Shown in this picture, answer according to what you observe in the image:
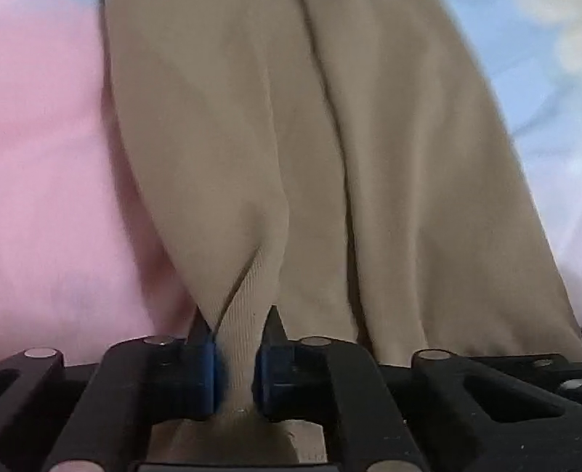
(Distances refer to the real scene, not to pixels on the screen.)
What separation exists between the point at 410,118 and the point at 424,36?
0.228 feet

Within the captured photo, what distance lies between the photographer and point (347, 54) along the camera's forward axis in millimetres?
260

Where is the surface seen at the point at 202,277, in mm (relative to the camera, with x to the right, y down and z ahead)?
(-27, 13, 165)

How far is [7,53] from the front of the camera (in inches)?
7.39

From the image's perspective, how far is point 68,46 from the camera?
20.2 cm

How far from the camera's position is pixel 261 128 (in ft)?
0.655

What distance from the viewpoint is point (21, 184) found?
0.563 feet

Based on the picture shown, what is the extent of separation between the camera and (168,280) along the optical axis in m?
0.180

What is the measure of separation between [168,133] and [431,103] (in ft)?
0.476

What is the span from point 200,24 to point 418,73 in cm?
12.0

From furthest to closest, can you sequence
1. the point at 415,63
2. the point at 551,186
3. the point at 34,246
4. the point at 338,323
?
the point at 551,186 > the point at 415,63 > the point at 338,323 > the point at 34,246

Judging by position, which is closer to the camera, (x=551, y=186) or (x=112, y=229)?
(x=112, y=229)

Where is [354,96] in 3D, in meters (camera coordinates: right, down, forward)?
(0.030, -0.064, 0.246)

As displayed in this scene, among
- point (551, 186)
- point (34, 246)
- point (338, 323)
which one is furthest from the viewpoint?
point (551, 186)

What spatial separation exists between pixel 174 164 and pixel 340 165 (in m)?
0.072

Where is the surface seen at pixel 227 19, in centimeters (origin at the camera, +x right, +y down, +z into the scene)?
(-2.8, -9.8, 23.1)

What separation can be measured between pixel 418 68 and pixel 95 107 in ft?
0.550

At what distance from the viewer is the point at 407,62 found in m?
0.274

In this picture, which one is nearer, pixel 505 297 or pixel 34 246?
pixel 34 246

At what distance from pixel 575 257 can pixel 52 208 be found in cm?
29.7

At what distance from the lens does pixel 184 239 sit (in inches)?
6.75

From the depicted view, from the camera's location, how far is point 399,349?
0.195m

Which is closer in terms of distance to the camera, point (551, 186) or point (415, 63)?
point (415, 63)
